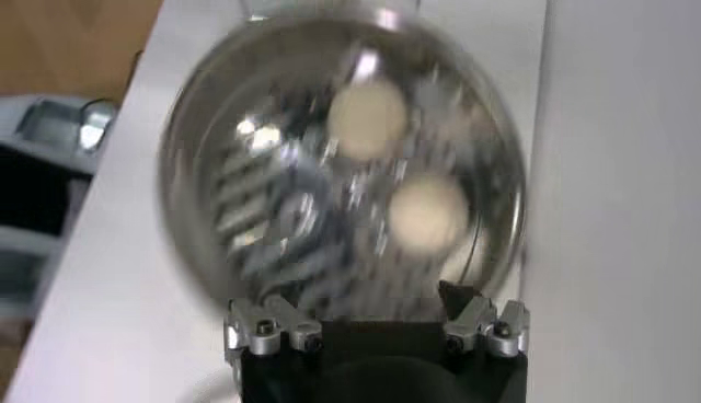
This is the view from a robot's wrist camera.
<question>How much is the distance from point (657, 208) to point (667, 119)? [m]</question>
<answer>0.119 m.</answer>
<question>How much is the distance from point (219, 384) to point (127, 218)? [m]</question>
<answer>0.237 m.</answer>
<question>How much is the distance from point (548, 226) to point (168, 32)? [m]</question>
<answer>0.606 m.</answer>
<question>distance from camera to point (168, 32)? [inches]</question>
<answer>20.1 in.</answer>
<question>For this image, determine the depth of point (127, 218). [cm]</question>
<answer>45.5 cm.</answer>
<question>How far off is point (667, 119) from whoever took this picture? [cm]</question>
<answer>45.6 cm.</answer>
